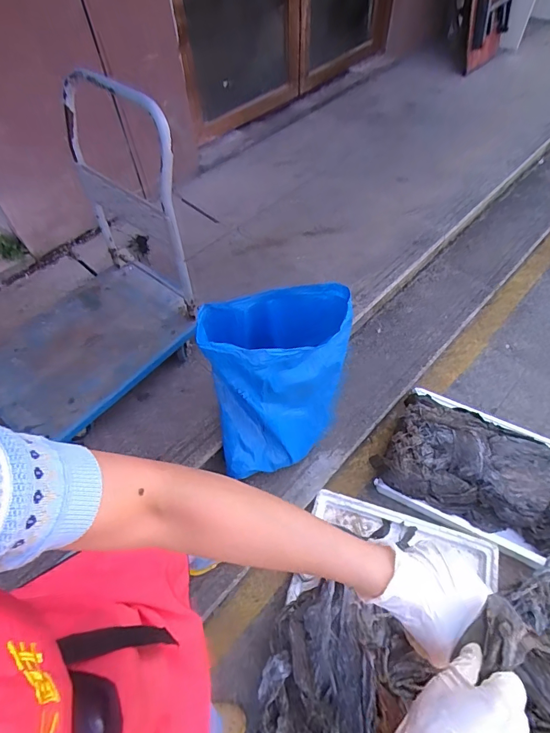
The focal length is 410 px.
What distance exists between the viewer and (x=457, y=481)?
52.65 inches

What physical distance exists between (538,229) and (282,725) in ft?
7.297

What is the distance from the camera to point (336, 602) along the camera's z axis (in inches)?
46.81

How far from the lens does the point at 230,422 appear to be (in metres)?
1.248

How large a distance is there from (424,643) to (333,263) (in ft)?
5.003

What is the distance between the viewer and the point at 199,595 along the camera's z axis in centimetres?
121.4

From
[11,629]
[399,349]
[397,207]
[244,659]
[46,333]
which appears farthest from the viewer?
[397,207]

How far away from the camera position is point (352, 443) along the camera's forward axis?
4.735 ft

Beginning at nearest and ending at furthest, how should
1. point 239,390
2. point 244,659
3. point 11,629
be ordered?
point 11,629
point 239,390
point 244,659

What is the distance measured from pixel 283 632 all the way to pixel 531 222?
2.089 m

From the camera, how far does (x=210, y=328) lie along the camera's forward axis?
1051mm

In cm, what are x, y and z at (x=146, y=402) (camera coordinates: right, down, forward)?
(-44.5, 12.6, 142.5)

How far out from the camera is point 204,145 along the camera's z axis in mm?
2205

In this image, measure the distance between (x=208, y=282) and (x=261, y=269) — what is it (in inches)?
9.17

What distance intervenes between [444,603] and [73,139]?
1436mm

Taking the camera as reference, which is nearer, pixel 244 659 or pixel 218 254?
pixel 244 659

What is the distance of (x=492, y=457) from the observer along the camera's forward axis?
4.358ft

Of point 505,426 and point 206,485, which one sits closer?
point 206,485

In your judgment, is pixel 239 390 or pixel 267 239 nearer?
pixel 239 390

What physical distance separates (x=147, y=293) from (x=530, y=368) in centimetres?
156.3

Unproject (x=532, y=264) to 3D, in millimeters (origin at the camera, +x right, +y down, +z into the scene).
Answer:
(1277, -508, 2040)

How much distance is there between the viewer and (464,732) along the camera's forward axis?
0.922ft

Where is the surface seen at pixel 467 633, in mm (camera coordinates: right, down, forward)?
(175, 243, 374)
